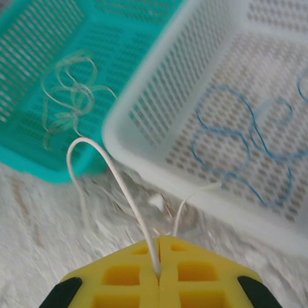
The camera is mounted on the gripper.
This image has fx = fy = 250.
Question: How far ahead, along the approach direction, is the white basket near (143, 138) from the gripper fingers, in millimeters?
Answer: 210 mm

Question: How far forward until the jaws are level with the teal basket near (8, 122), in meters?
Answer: 0.325 m

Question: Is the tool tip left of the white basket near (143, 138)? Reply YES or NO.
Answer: NO

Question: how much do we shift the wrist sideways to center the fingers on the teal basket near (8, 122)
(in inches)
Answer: left by 9.6 in

